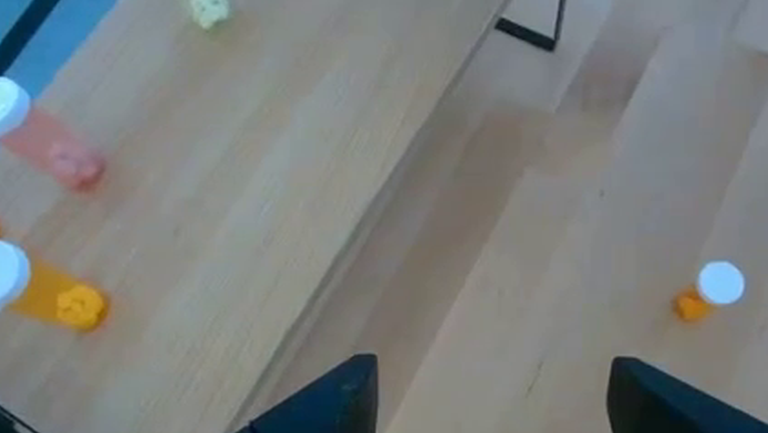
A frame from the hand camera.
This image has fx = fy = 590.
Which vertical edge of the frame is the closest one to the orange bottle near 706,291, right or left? right
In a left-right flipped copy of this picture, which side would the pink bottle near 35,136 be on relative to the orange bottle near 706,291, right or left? right
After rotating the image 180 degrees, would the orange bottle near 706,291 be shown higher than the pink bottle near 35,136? yes
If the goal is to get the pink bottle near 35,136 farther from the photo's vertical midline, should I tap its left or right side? right
